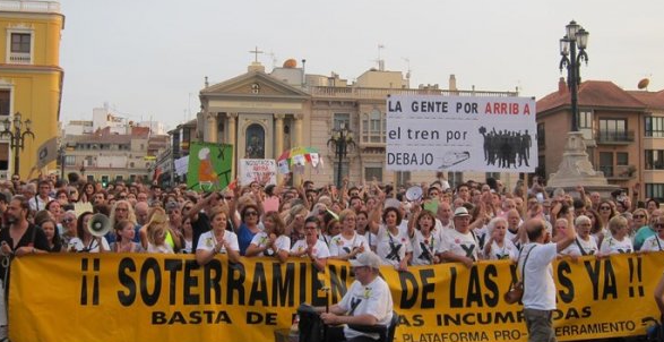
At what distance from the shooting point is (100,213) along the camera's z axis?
920cm

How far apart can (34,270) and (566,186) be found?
54.4 feet

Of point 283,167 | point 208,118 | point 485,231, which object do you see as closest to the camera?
point 485,231

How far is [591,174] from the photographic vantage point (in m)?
22.2

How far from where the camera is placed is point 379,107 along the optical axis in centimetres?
6463

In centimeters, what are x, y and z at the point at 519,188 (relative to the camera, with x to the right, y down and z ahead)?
(376, 35, 1542)

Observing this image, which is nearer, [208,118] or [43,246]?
[43,246]

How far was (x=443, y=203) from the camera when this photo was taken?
1098 cm

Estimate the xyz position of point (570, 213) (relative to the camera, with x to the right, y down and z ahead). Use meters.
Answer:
(2.99, 0.53, 9.62)

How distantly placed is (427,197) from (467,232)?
366 cm

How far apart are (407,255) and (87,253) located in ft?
12.4

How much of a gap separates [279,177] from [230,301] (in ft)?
154

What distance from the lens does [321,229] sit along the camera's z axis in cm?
1002

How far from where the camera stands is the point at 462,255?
31.1 feet

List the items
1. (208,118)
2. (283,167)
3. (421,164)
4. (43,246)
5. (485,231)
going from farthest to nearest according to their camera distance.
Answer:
1. (208,118)
2. (283,167)
3. (421,164)
4. (485,231)
5. (43,246)

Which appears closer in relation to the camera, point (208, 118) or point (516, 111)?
point (516, 111)

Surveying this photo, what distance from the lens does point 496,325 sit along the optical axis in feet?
31.4

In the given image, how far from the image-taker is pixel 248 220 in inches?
371

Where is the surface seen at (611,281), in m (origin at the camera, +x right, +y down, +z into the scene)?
(3.60, 1.42, 9.92)

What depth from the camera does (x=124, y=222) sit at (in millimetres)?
8909

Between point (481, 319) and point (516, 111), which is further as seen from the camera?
point (516, 111)

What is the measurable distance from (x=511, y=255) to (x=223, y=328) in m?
3.75

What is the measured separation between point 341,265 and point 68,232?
339cm
